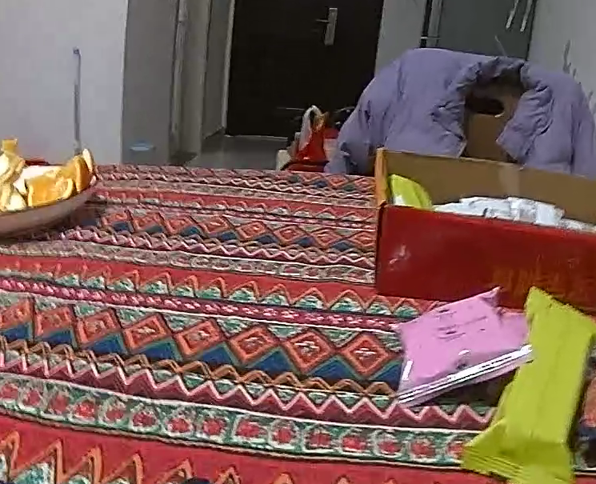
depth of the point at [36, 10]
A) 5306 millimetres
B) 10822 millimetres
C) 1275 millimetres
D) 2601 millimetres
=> D
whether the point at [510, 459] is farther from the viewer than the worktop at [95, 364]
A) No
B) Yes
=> A
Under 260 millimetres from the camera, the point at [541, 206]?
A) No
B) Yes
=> A
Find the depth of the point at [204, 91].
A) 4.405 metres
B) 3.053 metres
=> A
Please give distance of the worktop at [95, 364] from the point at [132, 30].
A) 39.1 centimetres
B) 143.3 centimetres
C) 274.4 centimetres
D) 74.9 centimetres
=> C
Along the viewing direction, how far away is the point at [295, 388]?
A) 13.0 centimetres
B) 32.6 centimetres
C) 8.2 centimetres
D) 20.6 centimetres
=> B
